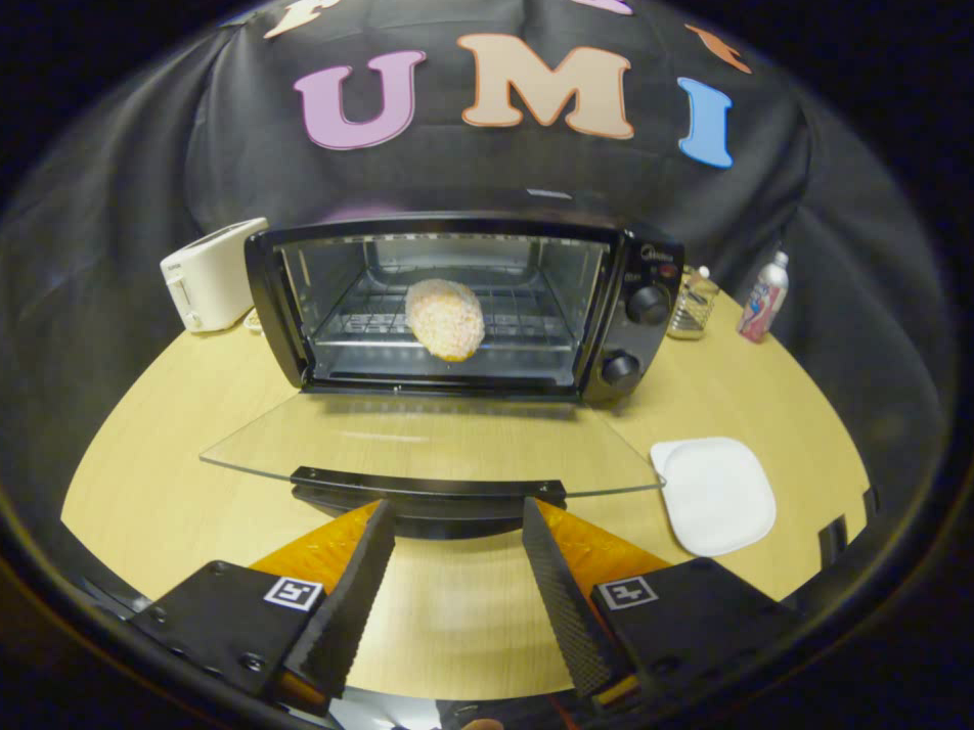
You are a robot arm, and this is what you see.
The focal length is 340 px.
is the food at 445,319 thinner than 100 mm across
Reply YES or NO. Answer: YES
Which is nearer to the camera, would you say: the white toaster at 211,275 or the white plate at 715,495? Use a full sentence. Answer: Looking at the white toaster at 211,275 and the white plate at 715,495, the camera sits closer to the white plate.
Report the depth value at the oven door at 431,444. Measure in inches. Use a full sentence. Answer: In camera coordinates, the oven door at 431,444 has a depth of 11.3 in.
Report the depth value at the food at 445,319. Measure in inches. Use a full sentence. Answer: The food at 445,319 sits 9.5 in from the camera.
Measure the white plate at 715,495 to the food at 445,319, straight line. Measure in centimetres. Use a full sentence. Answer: The distance of the white plate at 715,495 from the food at 445,319 is about 29.5 cm.
